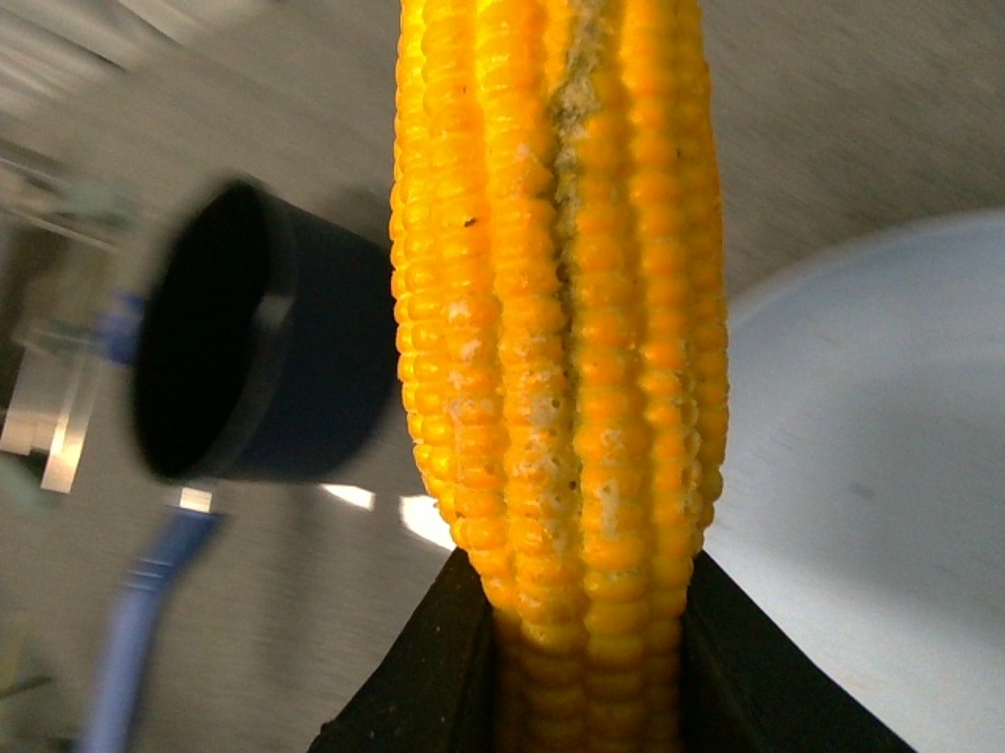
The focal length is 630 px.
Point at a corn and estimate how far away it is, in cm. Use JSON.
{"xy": [556, 223], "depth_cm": 7.2}
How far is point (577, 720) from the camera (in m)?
0.074
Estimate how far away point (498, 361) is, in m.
0.073
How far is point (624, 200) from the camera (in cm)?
7.1
